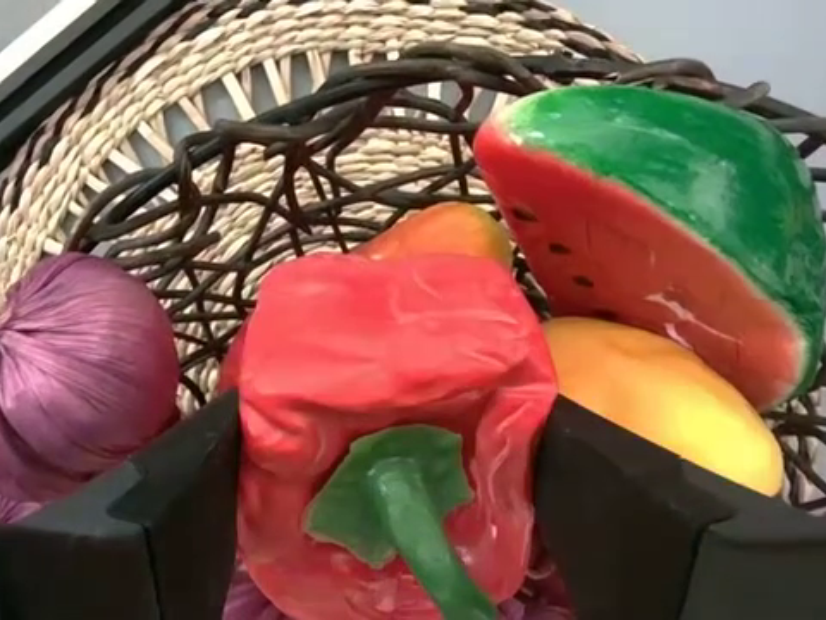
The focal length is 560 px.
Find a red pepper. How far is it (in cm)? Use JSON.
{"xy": [396, 381], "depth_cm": 8.6}
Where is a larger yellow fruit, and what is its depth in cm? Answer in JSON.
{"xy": [630, 376], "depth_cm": 12.3}
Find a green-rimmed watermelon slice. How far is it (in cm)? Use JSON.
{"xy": [653, 188], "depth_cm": 10.2}
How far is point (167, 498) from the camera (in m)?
0.07
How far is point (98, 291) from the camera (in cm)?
10.8
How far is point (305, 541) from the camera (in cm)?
9.4
